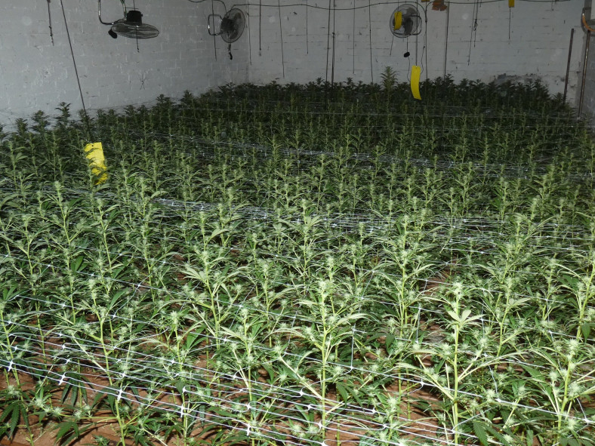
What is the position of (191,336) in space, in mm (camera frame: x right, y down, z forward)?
(-467, 501, 2334)

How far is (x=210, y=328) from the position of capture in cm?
221

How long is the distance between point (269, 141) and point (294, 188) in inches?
89.4

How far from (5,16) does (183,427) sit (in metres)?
6.57

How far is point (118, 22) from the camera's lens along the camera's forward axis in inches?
263

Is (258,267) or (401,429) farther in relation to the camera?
(258,267)

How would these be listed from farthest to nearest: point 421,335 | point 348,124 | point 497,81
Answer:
point 497,81
point 348,124
point 421,335

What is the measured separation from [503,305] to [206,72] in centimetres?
1041

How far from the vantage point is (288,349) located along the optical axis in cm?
246

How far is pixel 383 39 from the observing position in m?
12.6

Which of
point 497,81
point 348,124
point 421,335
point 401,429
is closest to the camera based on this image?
point 401,429

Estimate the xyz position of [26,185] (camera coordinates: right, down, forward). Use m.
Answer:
(-2.05, -0.28, 4.05)

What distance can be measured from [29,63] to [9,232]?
468 centimetres

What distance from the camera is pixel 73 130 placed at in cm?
617

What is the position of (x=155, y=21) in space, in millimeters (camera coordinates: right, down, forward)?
(-2622, -3739, 9924)

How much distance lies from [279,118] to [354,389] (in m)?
5.93

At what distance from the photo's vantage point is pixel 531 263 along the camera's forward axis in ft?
9.47

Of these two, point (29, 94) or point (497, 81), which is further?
point (497, 81)

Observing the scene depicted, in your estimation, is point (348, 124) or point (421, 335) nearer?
point (421, 335)

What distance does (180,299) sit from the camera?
2.61m

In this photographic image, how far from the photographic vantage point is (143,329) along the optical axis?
7.97 ft

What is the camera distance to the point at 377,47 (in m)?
12.7

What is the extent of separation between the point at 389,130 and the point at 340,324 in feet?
16.2
